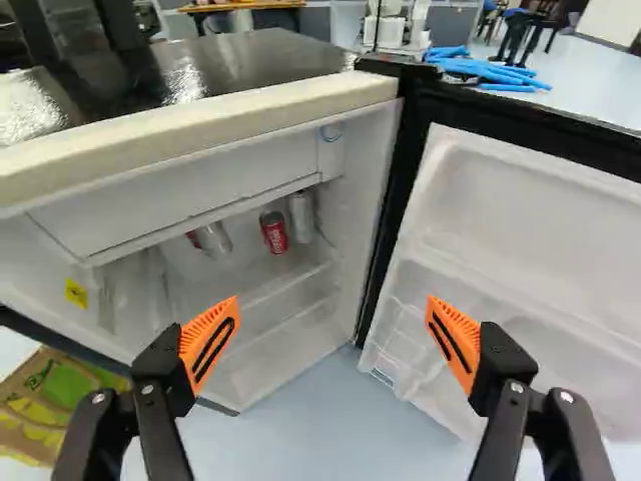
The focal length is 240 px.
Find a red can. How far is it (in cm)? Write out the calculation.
Position in the image: (272, 230)
Endpoints: (269, 213), (282, 253)
Size in pixels = sqrt((282 - 269)^2 + (253 - 213)^2) = 42 px
Actual size ≈ 10.5 cm
Distance = focal length * actual size / size in pixels = 240 * 10.5 / 42 = 60.0 cm
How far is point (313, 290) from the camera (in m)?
0.694
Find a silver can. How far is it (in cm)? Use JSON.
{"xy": [301, 216], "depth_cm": 55.7}
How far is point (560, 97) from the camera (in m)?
2.420
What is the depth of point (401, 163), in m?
0.323
